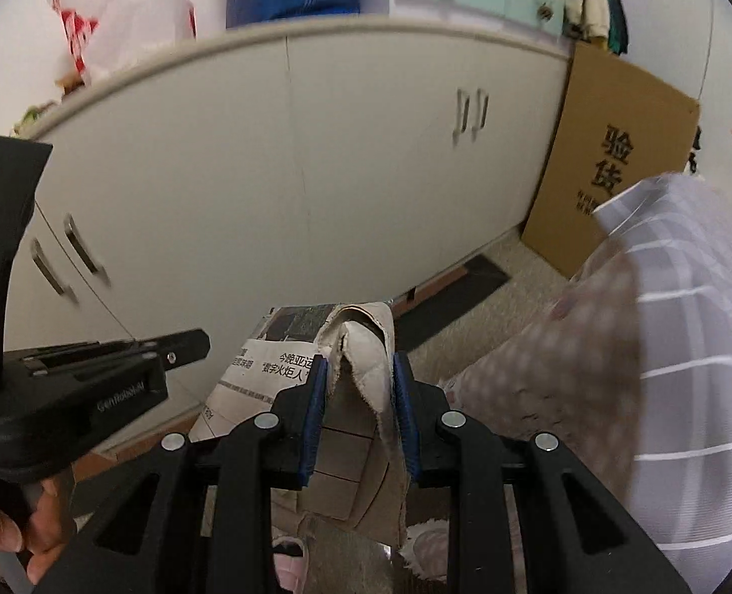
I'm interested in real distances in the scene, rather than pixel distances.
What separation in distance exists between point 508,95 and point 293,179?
55.9 centimetres

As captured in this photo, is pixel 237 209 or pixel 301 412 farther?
pixel 237 209

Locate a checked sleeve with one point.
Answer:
[680,351]

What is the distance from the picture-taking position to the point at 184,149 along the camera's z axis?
305 mm

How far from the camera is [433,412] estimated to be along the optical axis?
0.082 metres

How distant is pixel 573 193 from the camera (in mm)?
841

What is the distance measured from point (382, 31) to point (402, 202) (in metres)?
0.353

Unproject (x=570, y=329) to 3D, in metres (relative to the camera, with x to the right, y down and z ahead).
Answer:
(0.127, 0.022, 0.162)

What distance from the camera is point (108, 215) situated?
287 millimetres

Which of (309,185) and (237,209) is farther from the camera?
(309,185)

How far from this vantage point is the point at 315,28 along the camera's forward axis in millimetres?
285

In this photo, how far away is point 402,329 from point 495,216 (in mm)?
477

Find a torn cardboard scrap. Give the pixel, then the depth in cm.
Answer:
(366, 356), 10.4 cm

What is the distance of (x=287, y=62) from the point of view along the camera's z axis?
0.302 meters

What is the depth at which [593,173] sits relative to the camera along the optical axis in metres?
0.738

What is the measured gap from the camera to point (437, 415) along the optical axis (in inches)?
3.19

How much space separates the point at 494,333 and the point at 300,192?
2.322 feet

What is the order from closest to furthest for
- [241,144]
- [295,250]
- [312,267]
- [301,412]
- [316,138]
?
[301,412]
[241,144]
[316,138]
[295,250]
[312,267]

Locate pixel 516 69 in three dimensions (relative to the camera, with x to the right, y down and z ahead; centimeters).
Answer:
(36.1, -53.1, 52.0)
